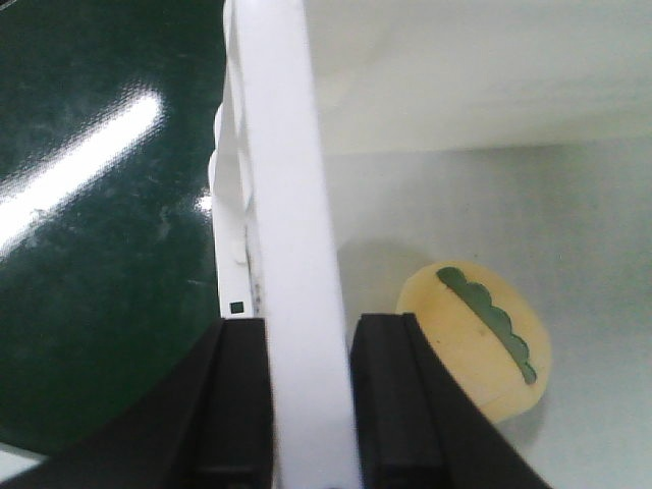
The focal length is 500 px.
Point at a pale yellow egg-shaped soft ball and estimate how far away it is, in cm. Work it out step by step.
Pixel: (483, 366)
Opposite edges: (428, 266), (539, 398)
Size in pixels = √((539 - 428)² + (398 - 266)²) = 172 px
Real size ≈ 9.1 cm
Distance = focal length × real size / size in pixels = 500 × 9.1 / 172 = 26.5 cm
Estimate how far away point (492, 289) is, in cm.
28.2
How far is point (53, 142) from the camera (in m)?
0.394
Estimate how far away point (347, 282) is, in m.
0.316
